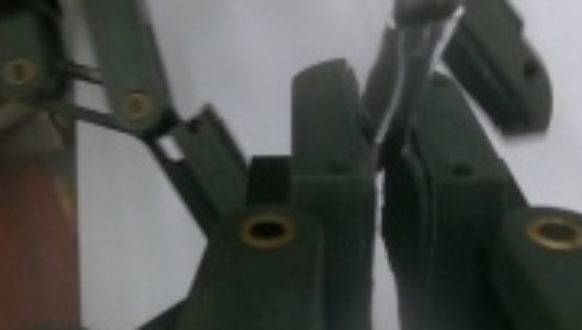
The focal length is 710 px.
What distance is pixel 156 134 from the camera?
13.0 cm

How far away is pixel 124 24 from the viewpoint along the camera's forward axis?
0.128 meters

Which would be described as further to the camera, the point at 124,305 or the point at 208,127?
the point at 124,305

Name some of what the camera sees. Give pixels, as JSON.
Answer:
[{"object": "pen", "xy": [405, 69]}]

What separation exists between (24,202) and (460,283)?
0.363 metres

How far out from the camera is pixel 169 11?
11.37 inches

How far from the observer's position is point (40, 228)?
0.390 metres

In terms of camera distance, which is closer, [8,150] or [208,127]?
[208,127]

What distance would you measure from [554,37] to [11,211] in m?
0.297

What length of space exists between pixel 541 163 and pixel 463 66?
0.312 ft

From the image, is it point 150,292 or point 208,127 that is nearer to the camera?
point 208,127

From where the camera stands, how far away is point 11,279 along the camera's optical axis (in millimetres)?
363

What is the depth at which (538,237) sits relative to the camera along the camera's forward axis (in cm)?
6.9

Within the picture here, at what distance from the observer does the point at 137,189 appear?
265mm

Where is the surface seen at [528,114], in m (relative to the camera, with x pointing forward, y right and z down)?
(0.133, 0.045, -0.010)

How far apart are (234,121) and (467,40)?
0.458ft

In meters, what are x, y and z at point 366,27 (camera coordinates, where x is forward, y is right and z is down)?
(0.258, 0.029, -0.052)

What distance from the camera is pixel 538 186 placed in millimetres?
221
